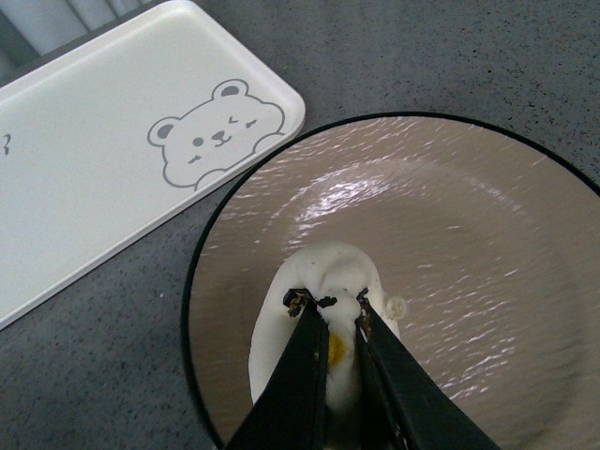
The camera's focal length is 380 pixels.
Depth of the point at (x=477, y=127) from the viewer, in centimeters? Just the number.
21.0

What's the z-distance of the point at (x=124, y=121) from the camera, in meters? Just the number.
0.355

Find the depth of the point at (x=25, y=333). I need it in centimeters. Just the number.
25.1

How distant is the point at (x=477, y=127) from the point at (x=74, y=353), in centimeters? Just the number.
28.3

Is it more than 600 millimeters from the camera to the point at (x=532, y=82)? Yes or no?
No

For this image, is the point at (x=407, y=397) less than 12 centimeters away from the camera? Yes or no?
Yes

